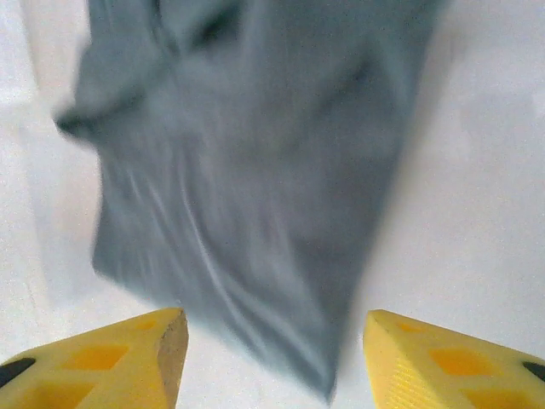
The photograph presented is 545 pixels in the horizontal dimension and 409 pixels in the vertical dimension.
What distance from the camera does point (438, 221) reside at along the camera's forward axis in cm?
16.8

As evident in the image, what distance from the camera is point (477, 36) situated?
14.4 cm

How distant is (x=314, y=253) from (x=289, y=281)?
29 millimetres

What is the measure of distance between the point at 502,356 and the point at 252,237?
0.584 feet

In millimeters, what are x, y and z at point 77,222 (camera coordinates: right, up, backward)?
(-208, -20, -356)

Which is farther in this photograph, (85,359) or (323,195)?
(323,195)

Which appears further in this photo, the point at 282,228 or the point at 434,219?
the point at 282,228

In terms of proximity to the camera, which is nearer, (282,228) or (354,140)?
(354,140)

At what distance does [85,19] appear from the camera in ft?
0.917

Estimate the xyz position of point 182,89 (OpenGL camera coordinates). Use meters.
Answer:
(-0.063, 0.082, -0.239)

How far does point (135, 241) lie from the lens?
307mm

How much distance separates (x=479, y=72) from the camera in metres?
0.147

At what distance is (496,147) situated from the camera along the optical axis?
0.149 metres

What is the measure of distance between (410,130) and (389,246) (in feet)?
0.206

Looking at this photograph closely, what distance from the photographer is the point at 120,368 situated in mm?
62

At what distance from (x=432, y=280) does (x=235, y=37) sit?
0.600 ft

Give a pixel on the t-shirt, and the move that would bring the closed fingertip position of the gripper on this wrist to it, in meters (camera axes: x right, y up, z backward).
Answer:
[256,170], offset (-0.011, 0.056, -0.127)

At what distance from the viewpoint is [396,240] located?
0.595ft
